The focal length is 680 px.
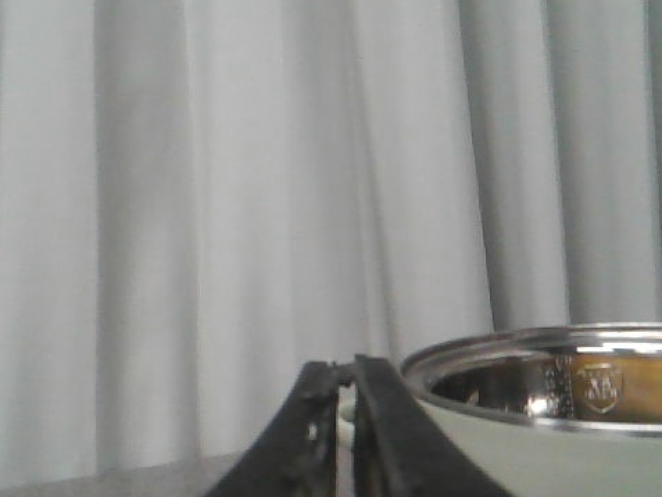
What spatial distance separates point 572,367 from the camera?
0.46 m

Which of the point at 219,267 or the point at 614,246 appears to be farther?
the point at 614,246

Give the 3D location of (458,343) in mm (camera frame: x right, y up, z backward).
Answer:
(83, -62, -446)

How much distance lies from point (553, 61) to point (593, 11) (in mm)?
81

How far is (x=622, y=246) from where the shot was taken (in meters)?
0.82

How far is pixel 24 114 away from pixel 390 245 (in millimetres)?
384

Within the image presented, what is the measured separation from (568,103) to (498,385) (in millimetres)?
497

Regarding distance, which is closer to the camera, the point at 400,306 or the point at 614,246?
the point at 400,306

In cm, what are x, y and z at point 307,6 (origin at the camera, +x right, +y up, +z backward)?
(-2.4, 25.1, -71.2)

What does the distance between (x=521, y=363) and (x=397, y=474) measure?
40.1cm

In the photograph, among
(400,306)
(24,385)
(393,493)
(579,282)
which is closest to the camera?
(393,493)

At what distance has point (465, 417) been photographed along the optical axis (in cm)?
28.1

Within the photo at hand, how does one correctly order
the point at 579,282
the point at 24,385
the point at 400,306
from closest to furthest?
the point at 24,385, the point at 400,306, the point at 579,282

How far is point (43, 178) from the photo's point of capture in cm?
65.4

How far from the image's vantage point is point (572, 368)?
46.0cm

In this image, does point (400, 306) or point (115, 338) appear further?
point (400, 306)

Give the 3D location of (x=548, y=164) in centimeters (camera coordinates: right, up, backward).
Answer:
(25.1, 9.7, -78.5)

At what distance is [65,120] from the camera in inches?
25.71

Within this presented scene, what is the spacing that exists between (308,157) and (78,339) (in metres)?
0.29

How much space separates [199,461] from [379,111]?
1.338ft

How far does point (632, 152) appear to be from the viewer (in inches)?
32.55

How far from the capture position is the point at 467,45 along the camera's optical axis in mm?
795

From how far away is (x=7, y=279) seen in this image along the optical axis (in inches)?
25.66
